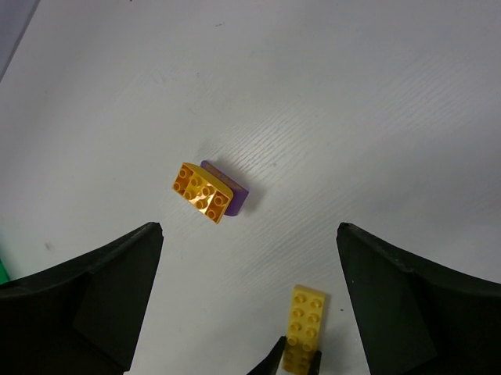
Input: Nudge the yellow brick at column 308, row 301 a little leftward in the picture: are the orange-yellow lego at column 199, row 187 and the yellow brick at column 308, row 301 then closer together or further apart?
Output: closer together
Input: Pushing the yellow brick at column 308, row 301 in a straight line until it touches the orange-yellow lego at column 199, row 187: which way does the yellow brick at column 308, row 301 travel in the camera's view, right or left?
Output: left
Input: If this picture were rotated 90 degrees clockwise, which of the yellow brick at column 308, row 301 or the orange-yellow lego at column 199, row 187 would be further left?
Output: the yellow brick
